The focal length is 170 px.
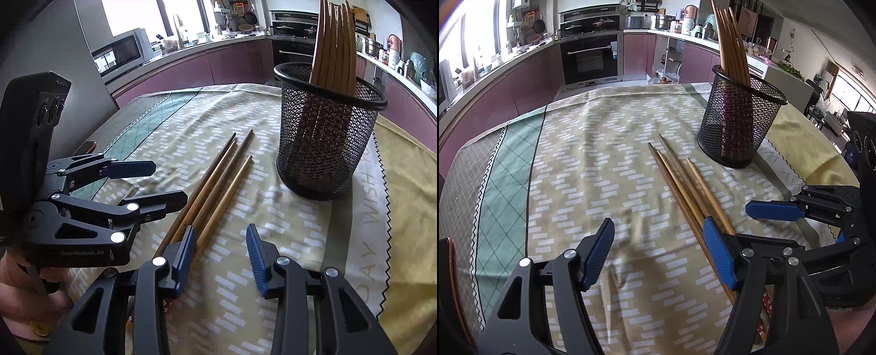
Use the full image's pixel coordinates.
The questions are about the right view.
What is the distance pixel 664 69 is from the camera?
1.570 metres

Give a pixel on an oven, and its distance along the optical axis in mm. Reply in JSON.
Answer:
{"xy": [589, 60], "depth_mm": 1687}

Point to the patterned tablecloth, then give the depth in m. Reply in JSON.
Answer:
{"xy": [592, 169], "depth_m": 0.166}

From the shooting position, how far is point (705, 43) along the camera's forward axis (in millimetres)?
787

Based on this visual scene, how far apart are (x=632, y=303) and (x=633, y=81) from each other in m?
2.514

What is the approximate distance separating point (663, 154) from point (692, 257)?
11.4cm

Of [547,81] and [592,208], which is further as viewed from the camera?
[547,81]

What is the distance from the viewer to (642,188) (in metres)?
0.159

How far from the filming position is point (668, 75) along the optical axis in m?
1.490

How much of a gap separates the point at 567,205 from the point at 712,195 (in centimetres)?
13.8

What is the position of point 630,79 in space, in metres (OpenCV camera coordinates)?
(-0.411, -1.415, 2.128)

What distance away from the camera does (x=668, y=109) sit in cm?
25.1

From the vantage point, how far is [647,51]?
6.034 feet

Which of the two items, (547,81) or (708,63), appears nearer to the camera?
(708,63)

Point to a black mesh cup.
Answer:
(739,123)

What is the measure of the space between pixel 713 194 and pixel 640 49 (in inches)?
95.18

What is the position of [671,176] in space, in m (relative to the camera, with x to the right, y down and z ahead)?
(0.012, -0.001, 0.168)

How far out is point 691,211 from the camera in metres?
0.144

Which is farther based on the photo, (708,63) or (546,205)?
(708,63)

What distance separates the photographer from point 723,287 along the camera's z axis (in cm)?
10.5
